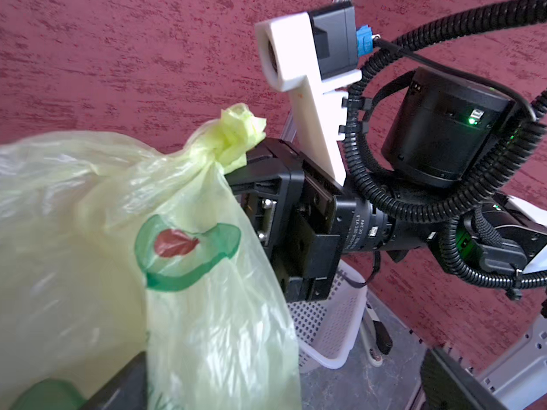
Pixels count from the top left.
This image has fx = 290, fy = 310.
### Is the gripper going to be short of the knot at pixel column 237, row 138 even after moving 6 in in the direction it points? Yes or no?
No.

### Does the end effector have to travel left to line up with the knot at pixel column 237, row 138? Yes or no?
Yes.

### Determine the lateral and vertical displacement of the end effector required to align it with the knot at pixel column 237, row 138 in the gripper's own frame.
Left 0.9 in; up 2.1 in.

